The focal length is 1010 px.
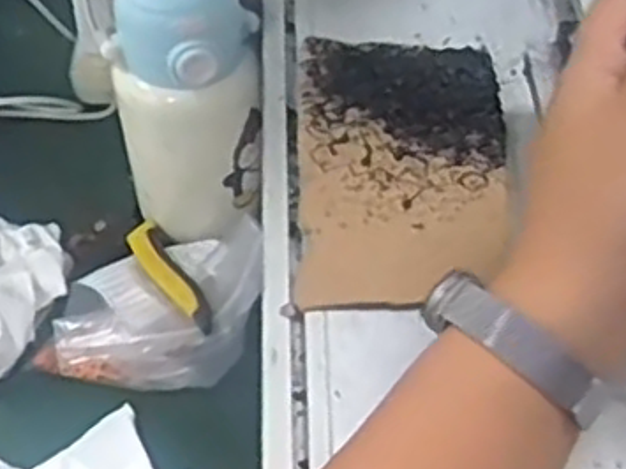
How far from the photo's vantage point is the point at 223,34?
1.809 feet

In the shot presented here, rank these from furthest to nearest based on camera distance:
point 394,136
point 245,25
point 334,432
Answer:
point 245,25 → point 394,136 → point 334,432

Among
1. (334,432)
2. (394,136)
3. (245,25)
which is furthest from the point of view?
(245,25)

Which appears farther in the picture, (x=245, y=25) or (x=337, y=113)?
(x=245, y=25)

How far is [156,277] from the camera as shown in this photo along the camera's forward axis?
60.1cm

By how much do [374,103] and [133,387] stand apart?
21.1 centimetres

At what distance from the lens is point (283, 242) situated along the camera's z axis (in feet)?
1.500

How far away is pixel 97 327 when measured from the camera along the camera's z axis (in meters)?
0.567

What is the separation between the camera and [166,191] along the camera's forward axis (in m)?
0.612

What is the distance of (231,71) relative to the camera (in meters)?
0.557

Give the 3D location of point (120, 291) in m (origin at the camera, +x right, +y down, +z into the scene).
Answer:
(-0.112, 0.034, 0.605)

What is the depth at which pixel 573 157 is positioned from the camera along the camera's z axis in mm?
296

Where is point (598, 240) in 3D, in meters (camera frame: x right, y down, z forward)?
(0.084, 0.002, 0.291)

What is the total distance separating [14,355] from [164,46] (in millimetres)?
189

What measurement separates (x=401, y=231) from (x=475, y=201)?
37 millimetres

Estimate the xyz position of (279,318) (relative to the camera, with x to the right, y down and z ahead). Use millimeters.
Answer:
(-14, 36, 431)

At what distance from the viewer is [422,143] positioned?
48.0cm

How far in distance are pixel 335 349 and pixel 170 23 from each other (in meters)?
0.204

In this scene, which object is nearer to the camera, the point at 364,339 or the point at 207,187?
the point at 364,339

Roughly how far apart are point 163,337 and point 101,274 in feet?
0.258

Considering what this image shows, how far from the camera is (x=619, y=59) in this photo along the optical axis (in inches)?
12.62

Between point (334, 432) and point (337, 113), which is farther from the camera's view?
point (337, 113)

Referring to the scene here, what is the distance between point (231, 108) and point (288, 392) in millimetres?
213
